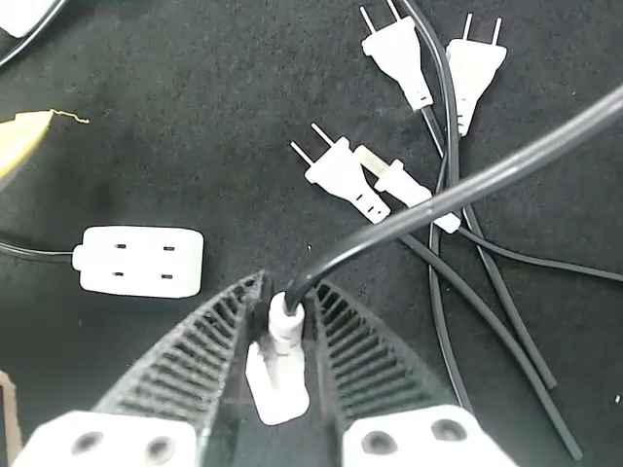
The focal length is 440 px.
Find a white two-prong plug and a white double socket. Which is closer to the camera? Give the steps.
White two-prong plug: at (276, 384), depth ~ 13.1 cm
White double socket: at (141, 262), depth ~ 18.6 cm
Comparison: 13.1 < 18.6
Closer to the camera: white two-prong plug
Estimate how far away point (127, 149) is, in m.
0.212
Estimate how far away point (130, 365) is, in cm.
20.2
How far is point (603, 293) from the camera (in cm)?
18.3
